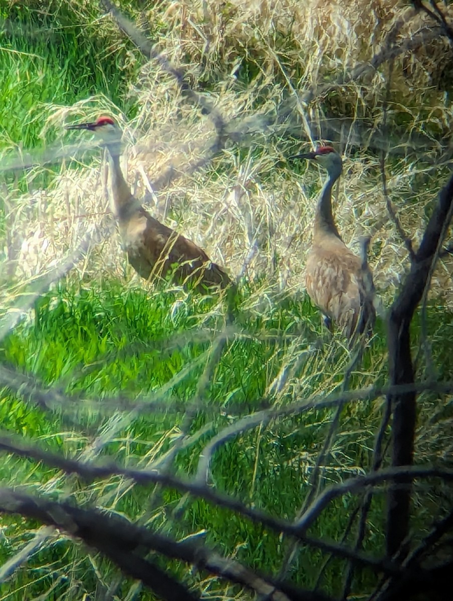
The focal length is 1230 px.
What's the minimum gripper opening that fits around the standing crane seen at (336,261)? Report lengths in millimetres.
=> 210mm.
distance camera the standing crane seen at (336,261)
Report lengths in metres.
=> 4.244m.
